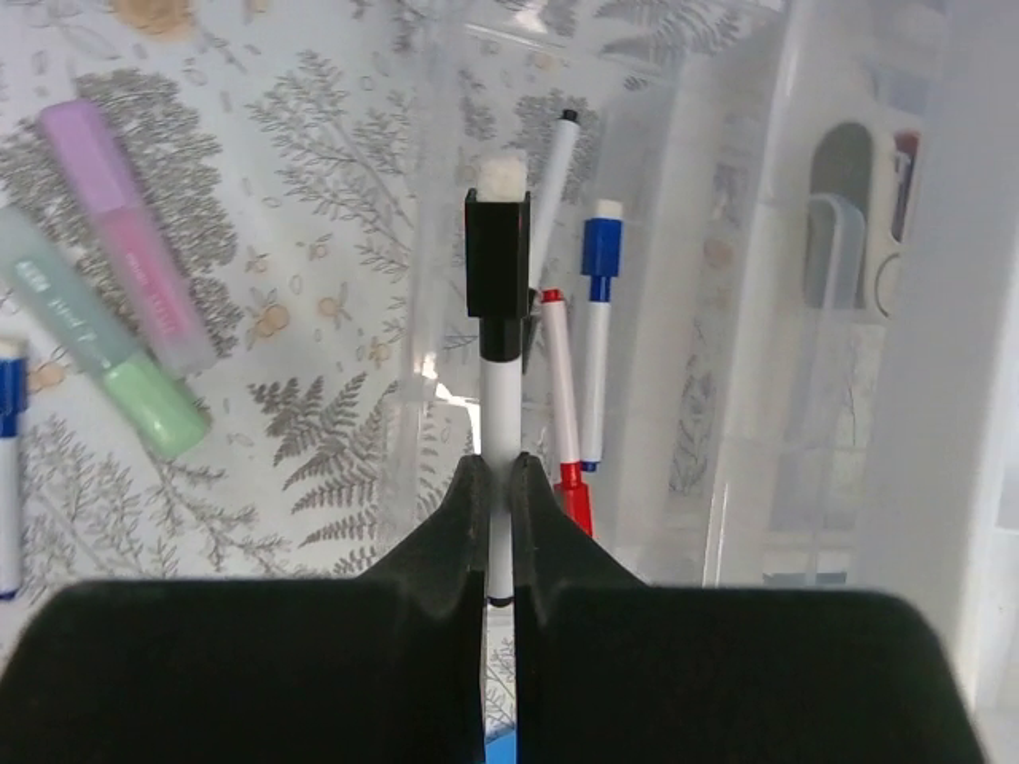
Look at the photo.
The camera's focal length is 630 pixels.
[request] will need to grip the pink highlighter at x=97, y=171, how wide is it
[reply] roughly 22 mm
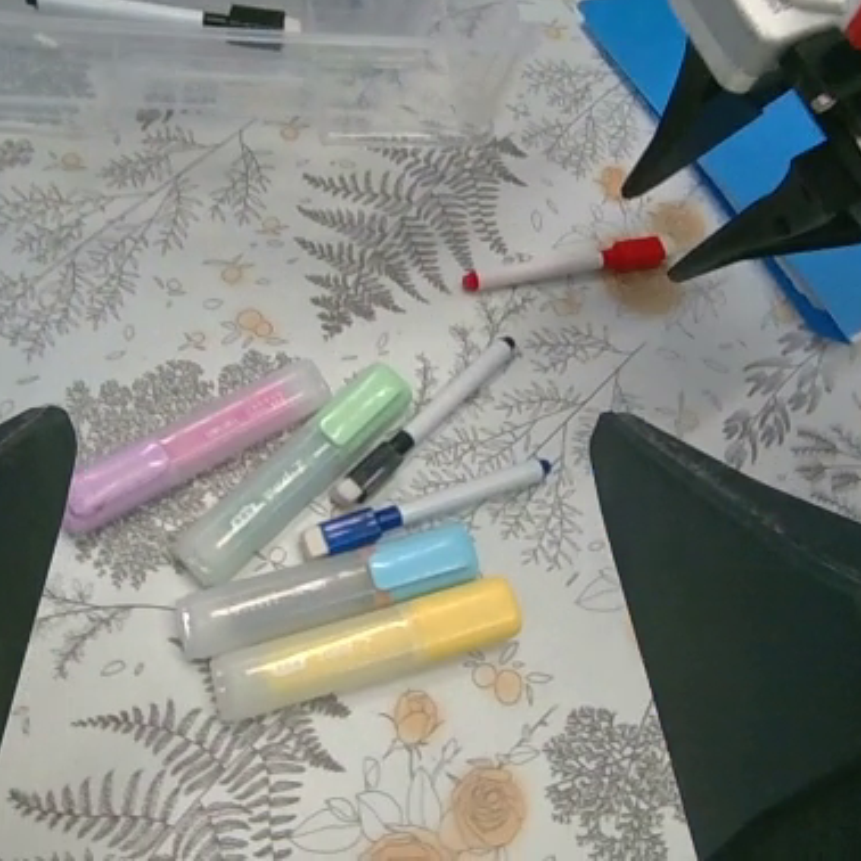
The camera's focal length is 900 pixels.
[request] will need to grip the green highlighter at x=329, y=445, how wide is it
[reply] roughly 24 mm
